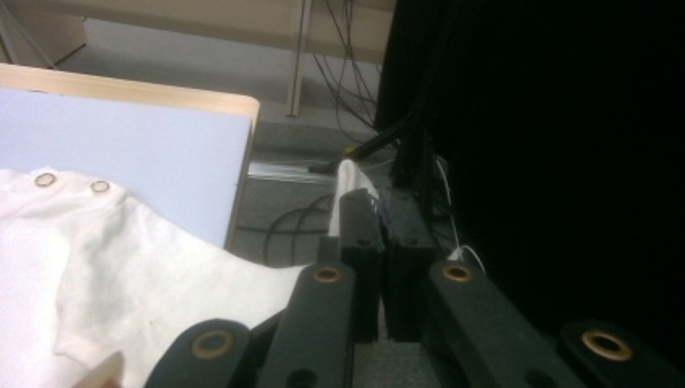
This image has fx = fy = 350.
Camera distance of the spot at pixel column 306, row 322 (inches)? 2.2
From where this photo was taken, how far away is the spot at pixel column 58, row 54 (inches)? 68.4
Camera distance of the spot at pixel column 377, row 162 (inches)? 63.1
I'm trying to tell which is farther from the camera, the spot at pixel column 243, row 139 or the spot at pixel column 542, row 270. spot at pixel column 542, row 270
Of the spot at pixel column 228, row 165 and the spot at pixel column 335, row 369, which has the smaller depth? spot at pixel column 335, row 369
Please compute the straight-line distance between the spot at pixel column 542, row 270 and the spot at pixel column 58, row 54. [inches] 89.9
